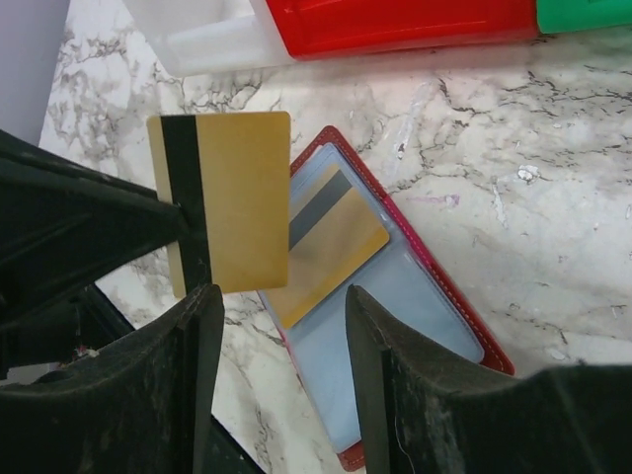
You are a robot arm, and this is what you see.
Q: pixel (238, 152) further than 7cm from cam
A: Yes.
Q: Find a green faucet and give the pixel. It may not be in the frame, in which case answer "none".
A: none
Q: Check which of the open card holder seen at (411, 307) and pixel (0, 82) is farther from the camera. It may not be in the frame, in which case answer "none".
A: Pixel (0, 82).
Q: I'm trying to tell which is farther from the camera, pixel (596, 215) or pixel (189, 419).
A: Pixel (596, 215).
